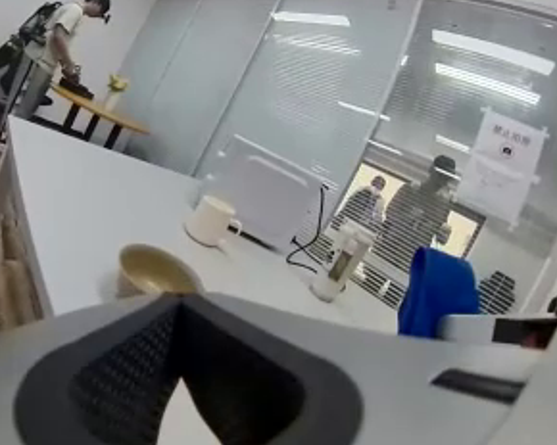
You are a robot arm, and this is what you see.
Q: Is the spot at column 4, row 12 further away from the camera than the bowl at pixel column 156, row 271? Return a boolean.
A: True
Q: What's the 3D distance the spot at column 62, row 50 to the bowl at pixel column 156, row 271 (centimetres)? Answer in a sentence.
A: The vector from the spot at column 62, row 50 to the bowl at pixel column 156, row 271 has a length of 223.8 centimetres.
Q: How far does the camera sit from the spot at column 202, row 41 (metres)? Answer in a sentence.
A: The spot at column 202, row 41 appears at a camera distance of 2.395 metres.
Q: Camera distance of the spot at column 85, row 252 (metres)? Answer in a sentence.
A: From the lens, the spot at column 85, row 252 is about 0.333 metres away.
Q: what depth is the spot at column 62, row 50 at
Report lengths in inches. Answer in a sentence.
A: The spot at column 62, row 50 sits 58.2 inches from the camera.
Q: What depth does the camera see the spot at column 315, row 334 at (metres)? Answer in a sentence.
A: From where the picture was taken, the spot at column 315, row 334 is about 0.091 metres away.
